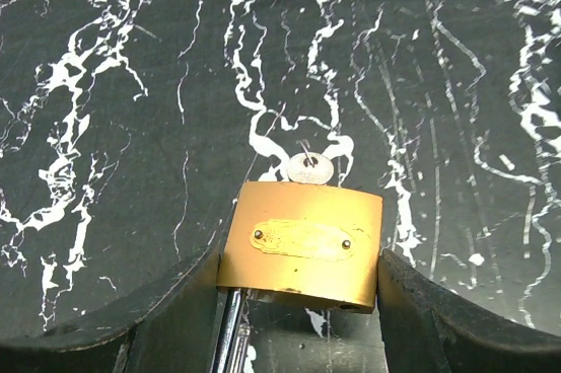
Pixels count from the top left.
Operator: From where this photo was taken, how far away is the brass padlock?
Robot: 14.2 cm
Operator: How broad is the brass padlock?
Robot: 5.5 cm
